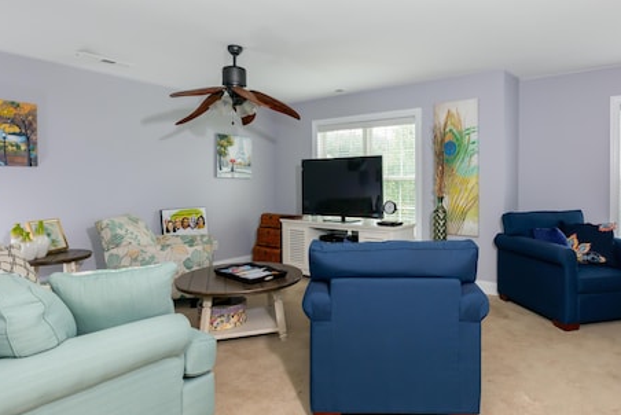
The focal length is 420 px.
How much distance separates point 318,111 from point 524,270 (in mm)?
3395

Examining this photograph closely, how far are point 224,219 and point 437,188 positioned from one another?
112 inches

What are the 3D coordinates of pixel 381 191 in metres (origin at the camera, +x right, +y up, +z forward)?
(0.81, 0.18, 4.76)

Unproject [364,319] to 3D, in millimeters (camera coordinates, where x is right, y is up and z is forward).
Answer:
(263, -529, 2014)

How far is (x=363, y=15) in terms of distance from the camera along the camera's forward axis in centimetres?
291

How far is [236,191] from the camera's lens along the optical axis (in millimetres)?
5967

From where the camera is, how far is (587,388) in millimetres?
2324

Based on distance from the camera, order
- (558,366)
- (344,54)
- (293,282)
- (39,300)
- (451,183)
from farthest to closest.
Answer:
(451,183) → (344,54) → (293,282) → (558,366) → (39,300)

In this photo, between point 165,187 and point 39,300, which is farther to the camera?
point 165,187

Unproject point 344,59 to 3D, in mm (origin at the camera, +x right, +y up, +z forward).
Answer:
(327, 1402, 3962)

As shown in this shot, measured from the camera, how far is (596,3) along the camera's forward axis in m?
2.54

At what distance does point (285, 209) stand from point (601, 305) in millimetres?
4194

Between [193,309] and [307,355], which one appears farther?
[193,309]

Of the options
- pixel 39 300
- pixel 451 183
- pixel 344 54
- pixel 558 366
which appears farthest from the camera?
pixel 451 183

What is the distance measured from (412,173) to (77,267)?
3597 mm

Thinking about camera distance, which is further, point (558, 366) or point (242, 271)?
point (242, 271)

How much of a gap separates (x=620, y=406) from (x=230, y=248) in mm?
4666

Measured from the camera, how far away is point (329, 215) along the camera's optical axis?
522 centimetres

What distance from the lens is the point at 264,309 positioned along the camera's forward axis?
3.75m

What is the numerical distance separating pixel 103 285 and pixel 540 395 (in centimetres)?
229

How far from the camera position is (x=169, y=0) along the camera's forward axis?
2.80 metres

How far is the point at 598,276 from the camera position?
10.5ft

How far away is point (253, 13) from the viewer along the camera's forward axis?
9.64ft
